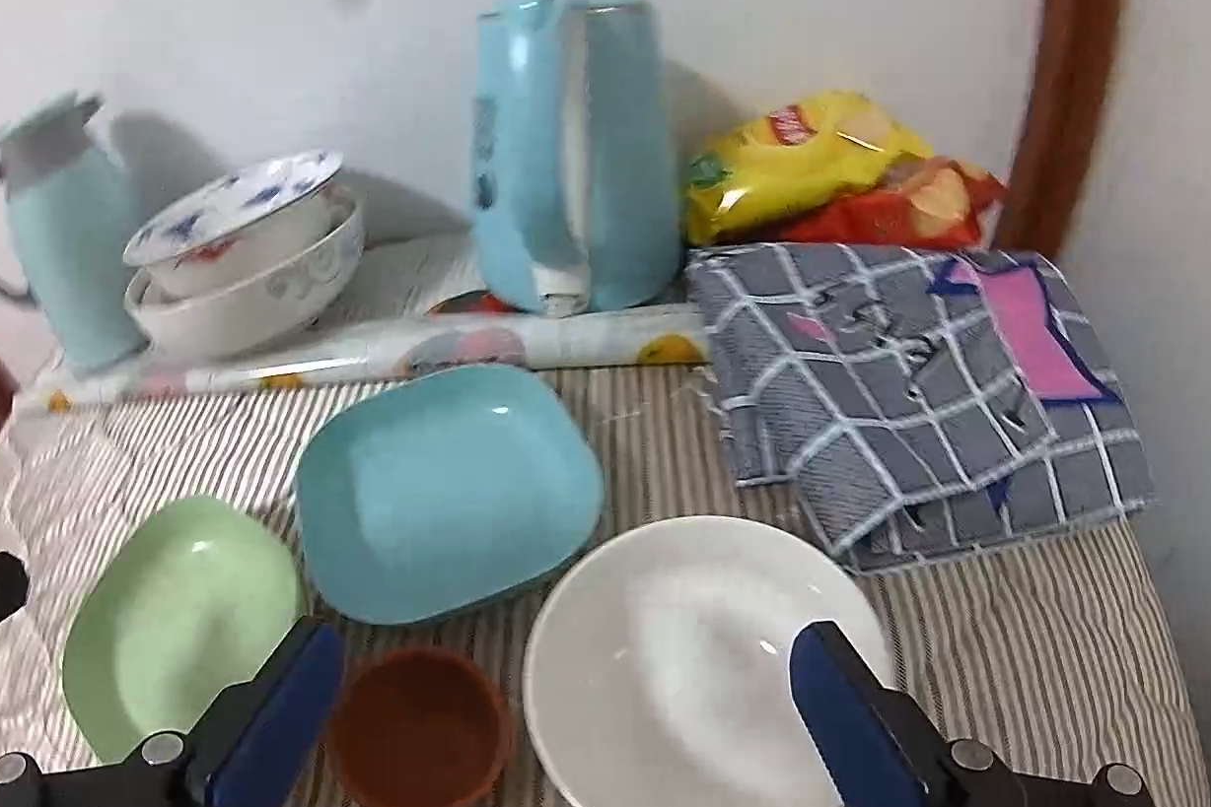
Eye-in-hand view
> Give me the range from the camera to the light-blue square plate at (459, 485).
0.303 metres
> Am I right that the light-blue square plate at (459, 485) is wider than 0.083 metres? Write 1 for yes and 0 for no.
1
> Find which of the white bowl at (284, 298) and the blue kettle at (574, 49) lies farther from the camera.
The white bowl
